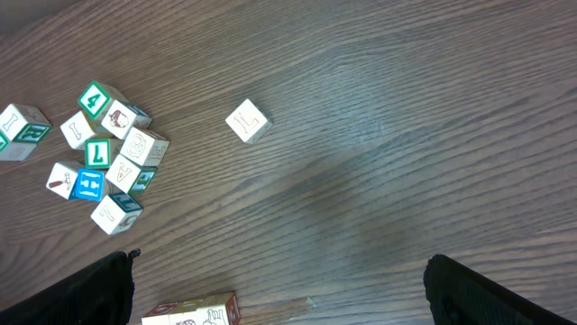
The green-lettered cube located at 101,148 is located 28.1 centimeters from the end effector's fingertips.
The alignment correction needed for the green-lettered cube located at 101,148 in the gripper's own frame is 19.0 centimeters left and 4.0 centimeters down.
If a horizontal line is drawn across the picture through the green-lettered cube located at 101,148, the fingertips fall below it.
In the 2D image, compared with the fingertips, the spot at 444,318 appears lower.
